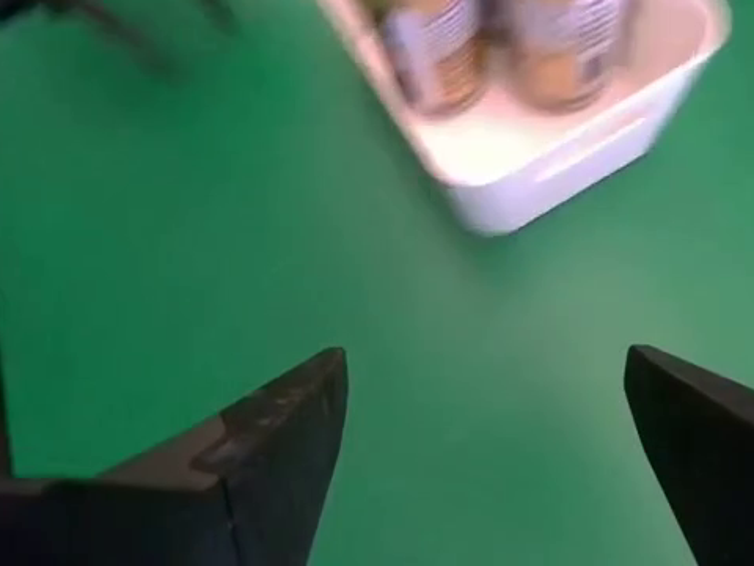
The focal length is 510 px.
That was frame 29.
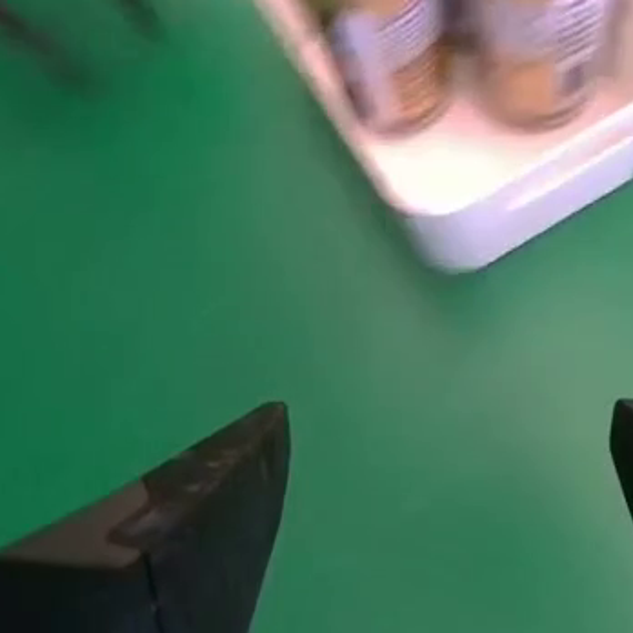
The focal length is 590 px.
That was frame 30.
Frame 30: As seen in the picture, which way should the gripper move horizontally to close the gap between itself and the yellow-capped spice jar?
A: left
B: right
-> B
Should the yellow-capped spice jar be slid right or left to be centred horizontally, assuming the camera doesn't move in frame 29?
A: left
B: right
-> A
